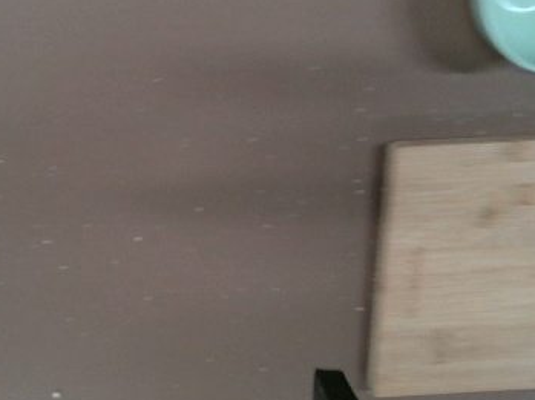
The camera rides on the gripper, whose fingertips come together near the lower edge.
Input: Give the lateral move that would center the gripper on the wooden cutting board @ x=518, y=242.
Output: Right by 11.4 inches
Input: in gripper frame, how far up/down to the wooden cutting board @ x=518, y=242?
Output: Down by 1.5 inches
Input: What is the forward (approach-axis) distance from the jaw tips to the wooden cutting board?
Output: 12.3 inches
